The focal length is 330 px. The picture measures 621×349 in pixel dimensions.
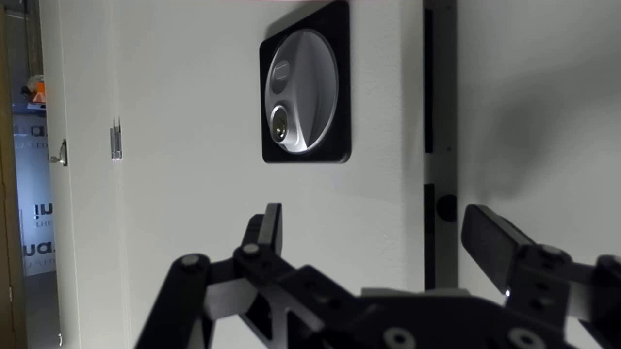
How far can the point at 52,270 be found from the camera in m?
2.419

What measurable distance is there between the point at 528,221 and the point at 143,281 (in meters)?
0.608

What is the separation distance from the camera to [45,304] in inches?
92.40

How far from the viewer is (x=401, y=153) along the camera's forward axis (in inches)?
6.82

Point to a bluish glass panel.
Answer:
(34, 189)

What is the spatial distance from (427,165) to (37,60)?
2.226 meters

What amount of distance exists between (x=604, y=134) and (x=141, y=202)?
23.14 inches

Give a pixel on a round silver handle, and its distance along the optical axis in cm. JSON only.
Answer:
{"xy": [315, 82], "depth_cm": 20.0}

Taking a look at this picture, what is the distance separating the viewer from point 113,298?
77.3 cm

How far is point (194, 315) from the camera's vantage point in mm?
87

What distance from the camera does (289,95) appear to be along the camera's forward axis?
20.2cm

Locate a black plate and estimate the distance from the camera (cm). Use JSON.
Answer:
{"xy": [342, 87], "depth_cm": 19.1}

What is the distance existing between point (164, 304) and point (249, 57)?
0.769 feet

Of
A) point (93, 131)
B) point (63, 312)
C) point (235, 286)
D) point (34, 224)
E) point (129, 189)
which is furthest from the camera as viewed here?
point (34, 224)

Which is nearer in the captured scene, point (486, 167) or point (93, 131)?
point (486, 167)

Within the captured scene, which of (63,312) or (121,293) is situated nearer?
(121,293)

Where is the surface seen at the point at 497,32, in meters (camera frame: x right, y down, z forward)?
(0.092, -0.068, 0.160)

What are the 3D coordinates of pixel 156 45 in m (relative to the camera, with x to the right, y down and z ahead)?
(-0.203, -0.176, 0.455)

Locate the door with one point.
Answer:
(194,106)

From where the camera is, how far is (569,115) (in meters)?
0.142

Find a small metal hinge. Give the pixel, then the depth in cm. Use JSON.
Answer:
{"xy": [115, 140], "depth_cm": 65.7}

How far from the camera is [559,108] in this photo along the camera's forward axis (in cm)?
14.4
